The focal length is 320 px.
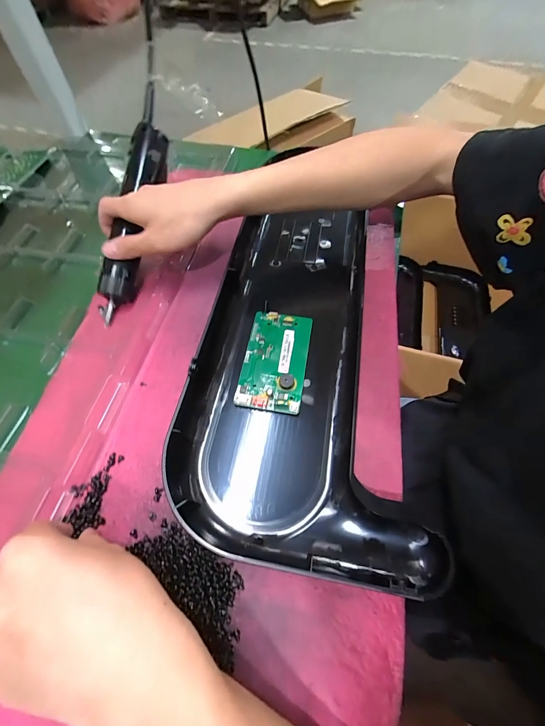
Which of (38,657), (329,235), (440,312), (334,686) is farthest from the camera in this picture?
(440,312)

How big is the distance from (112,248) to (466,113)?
1.304 metres

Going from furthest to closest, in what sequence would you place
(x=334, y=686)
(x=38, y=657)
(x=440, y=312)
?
1. (x=440, y=312)
2. (x=334, y=686)
3. (x=38, y=657)

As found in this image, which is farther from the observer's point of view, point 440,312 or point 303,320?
point 440,312

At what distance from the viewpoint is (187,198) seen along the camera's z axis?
30.3 centimetres

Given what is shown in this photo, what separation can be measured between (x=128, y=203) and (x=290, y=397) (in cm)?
24.5

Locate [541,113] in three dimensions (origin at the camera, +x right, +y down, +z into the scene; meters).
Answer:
(0.928, -0.860, 1.097)

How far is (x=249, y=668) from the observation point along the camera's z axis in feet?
0.679

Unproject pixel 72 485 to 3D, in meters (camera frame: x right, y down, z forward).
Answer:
(-0.164, 0.101, 0.262)

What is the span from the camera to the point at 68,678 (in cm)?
13.7

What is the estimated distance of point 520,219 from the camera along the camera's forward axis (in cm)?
26.0

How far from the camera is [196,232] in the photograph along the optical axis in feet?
1.001

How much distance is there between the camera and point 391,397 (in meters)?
0.297

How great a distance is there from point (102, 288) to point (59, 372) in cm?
9.7

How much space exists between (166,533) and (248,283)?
0.259m

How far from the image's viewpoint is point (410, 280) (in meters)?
1.018

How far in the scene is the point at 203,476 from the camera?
262 millimetres

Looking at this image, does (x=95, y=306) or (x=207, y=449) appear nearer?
(x=207, y=449)

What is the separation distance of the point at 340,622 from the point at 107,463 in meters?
0.215

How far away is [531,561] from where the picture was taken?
0.234 m

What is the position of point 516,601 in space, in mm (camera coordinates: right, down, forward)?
(172, 169, 225)

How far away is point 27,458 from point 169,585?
0.166 metres

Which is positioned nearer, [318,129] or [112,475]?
[112,475]
